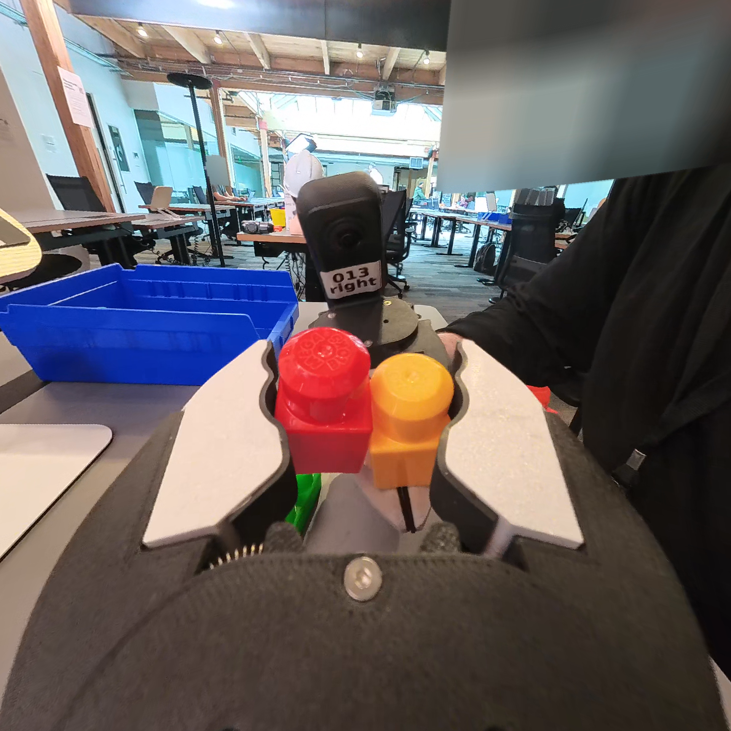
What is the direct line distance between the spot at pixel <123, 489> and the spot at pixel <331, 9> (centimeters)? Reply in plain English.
467.1 cm
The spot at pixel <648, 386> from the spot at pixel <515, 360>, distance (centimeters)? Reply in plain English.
About 15.9 cm.
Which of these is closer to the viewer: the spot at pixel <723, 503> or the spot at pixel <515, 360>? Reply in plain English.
The spot at pixel <723, 503> is the nearer one.
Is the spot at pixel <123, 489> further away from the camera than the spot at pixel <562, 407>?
nope
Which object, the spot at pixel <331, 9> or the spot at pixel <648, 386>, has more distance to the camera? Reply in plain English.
The spot at pixel <331, 9> sits farther back.
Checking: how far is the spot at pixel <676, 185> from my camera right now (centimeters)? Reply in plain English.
Around 25.2 cm.
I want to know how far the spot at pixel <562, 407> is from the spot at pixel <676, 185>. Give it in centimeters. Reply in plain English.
Roughly 183.5 cm.
